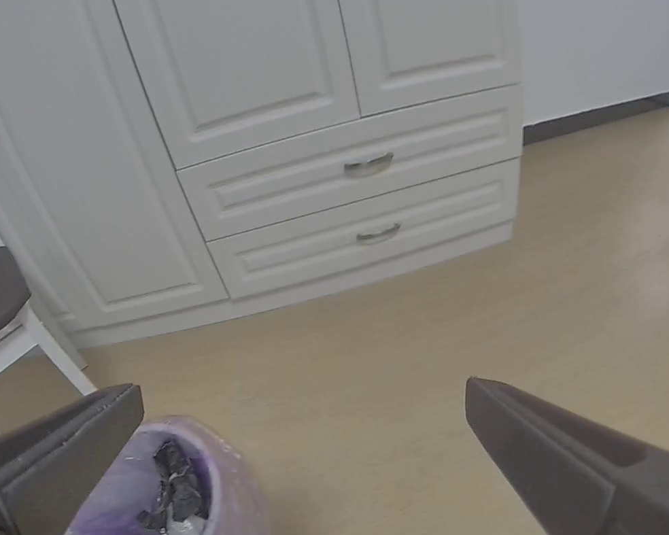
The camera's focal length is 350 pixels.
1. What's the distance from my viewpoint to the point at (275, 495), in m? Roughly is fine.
0.58
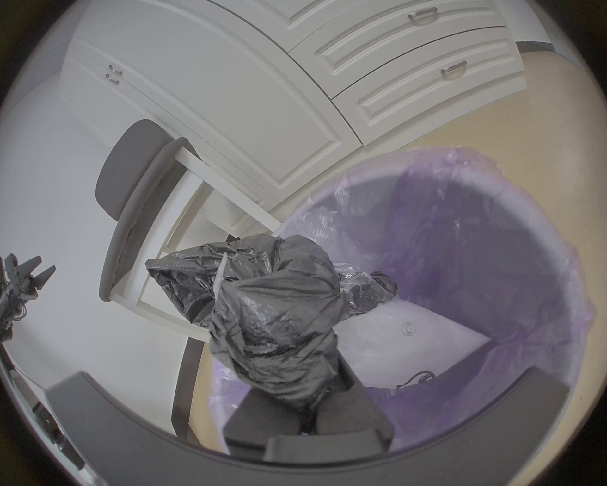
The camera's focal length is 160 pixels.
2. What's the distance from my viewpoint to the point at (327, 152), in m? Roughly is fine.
0.51
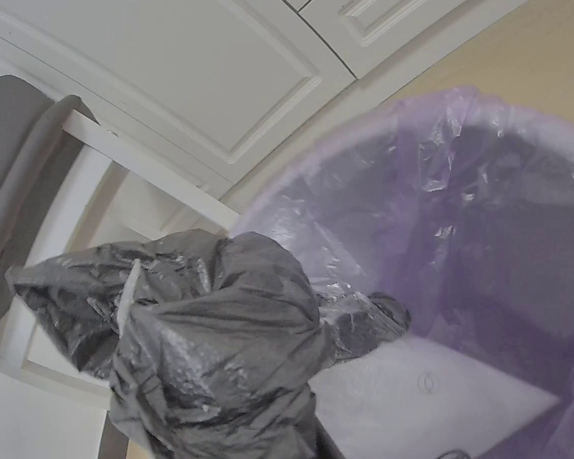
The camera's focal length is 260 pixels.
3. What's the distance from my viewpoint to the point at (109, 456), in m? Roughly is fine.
0.53
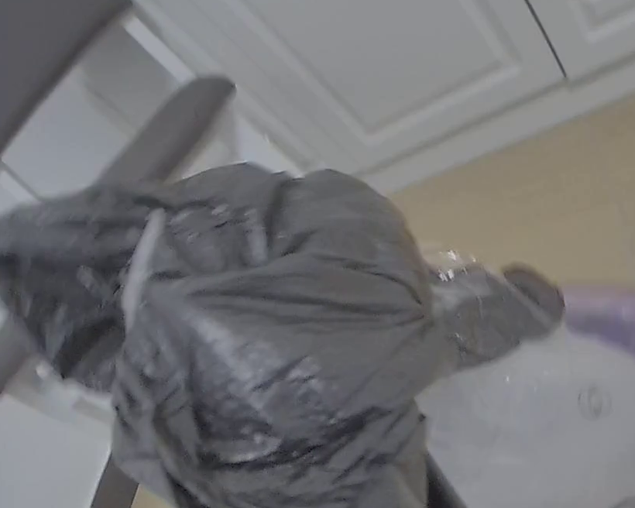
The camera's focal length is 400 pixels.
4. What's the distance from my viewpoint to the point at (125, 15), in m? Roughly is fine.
0.53
